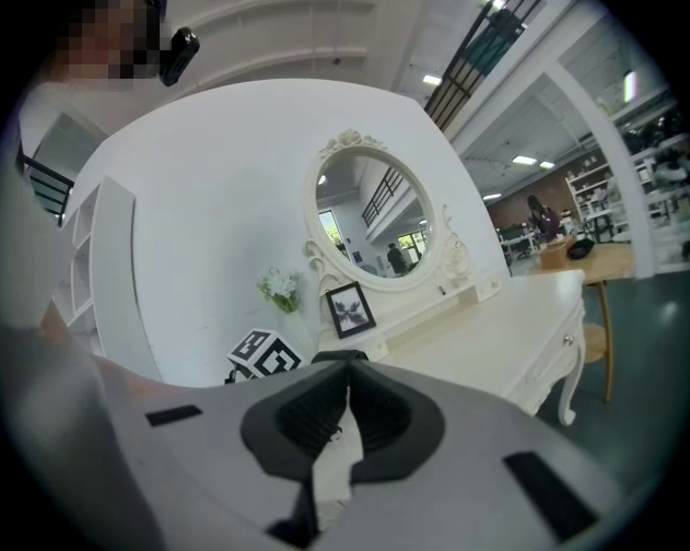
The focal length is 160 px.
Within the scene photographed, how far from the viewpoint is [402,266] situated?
65.0cm

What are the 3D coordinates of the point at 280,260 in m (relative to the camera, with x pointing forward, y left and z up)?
(0.571, 0.232, 0.053)

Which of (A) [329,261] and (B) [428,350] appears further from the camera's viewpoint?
(A) [329,261]

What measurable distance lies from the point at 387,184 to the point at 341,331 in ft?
2.173

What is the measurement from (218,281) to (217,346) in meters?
0.242

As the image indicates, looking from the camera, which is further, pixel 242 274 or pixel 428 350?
pixel 242 274

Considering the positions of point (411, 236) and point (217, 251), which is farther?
point (411, 236)

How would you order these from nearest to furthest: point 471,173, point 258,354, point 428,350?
point 258,354, point 428,350, point 471,173

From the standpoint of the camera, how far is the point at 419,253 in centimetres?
66.5

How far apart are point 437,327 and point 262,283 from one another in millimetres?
544

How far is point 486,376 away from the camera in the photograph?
0.684 feet

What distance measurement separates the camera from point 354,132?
58.0cm

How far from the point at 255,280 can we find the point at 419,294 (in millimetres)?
604

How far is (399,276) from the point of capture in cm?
60.5

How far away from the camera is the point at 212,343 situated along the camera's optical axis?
1.637 ft

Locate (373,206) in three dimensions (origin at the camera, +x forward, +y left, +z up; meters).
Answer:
(0.681, -0.123, 0.303)

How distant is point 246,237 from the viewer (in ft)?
1.838

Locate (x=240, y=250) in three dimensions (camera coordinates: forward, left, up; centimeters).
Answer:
(55.2, 39.0, 9.1)

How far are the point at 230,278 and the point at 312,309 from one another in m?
0.327

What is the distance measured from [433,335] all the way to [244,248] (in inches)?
27.77

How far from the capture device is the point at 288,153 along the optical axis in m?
0.613

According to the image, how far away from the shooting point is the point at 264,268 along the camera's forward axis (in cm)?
56.0

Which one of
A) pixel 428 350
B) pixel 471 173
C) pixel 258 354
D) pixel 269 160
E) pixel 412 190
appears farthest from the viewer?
pixel 471 173
